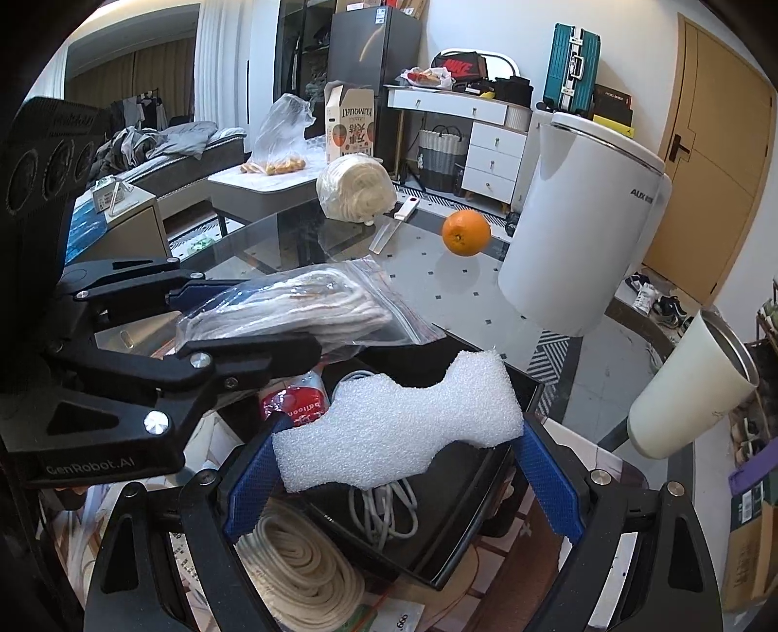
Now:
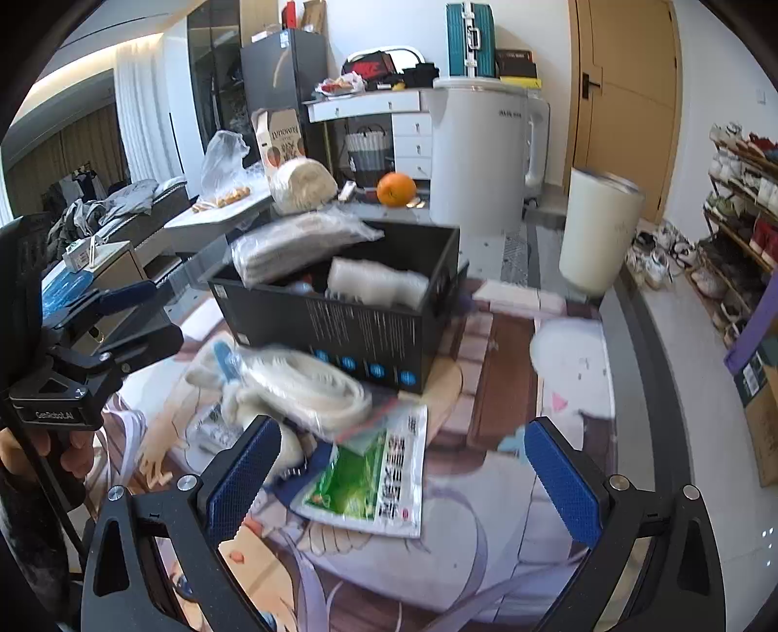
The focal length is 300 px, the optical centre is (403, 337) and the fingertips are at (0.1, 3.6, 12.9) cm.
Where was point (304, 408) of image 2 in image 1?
[281, 615]
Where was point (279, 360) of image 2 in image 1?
[258, 532]
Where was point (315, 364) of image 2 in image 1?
[304, 529]
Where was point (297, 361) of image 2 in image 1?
[281, 523]
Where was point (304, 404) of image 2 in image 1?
[281, 611]
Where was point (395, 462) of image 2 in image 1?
out of view
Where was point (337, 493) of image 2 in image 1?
out of view
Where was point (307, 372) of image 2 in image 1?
[291, 546]
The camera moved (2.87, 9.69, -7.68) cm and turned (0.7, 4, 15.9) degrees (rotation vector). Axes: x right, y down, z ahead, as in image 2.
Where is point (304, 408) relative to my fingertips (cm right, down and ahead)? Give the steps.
In image 1: (281, 615)
Lens distortion: too large to triangulate
Depth ≈ 14.8 cm
Right of the camera ≈ -5.2 cm
Down from the camera ≈ 3.7 cm
Offset = (right, down, depth) − fingertips = (-5.2, 3.7, 14.8) − (0.1, 3.6, 12.9) = (-5.3, 0.1, 1.9) cm
If I closed now, would that point be between the fingertips? no
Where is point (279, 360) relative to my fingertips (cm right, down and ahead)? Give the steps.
In image 1: (258, 532)
Lens distortion: too large to triangulate
Depth ≈ 18.3 cm
Right of the camera ≈ -8.1 cm
Down from the camera ≈ 1.5 cm
Offset = (right, down, depth) − fingertips = (-8.1, 1.5, 18.3) − (0.1, 3.6, 12.9) = (-8.2, -2.1, 5.4) cm
If I closed now, would that point be between the fingertips? no
